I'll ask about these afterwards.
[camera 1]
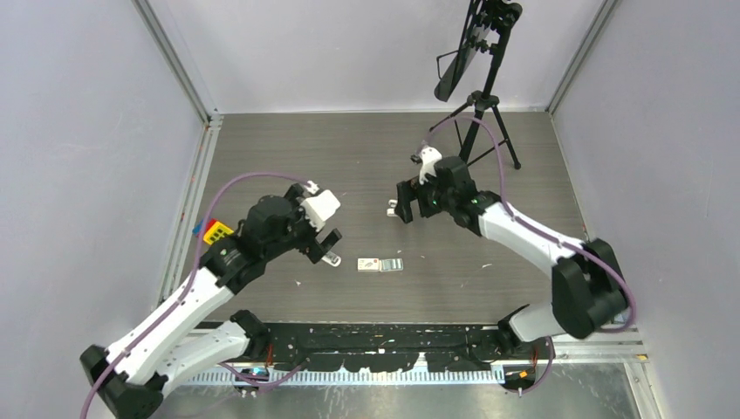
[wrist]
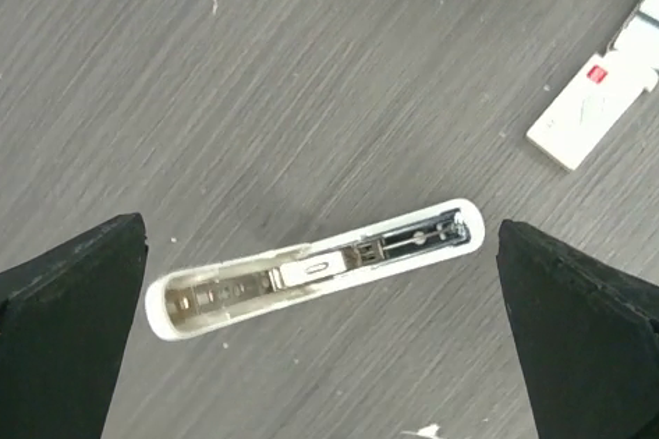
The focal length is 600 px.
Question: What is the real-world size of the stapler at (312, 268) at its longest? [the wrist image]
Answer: 17.7 centimetres

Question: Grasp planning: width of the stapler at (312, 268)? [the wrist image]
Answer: 2.9 centimetres

